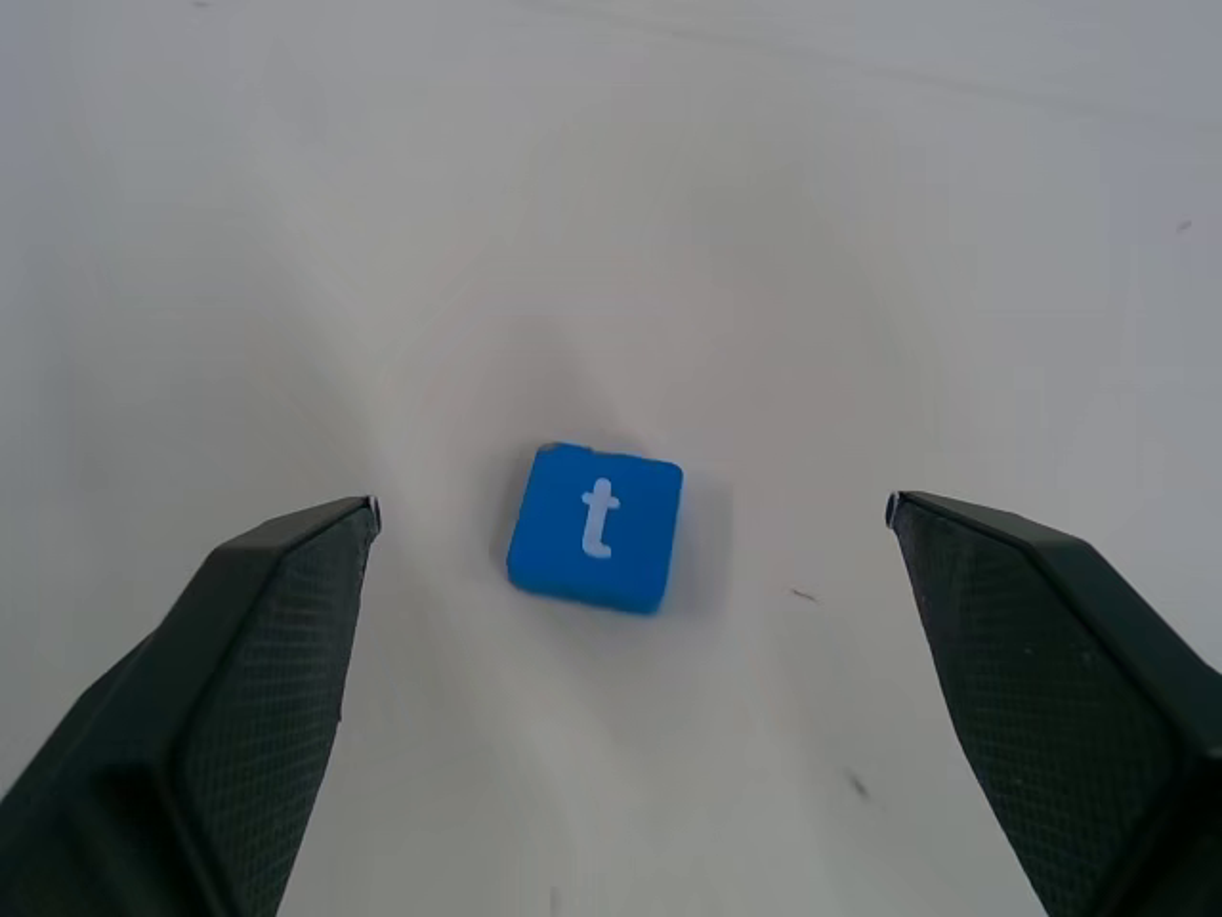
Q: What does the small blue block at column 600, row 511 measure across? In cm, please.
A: Roughly 3.2 cm.
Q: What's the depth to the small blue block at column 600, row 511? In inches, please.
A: Roughly 6.2 in.
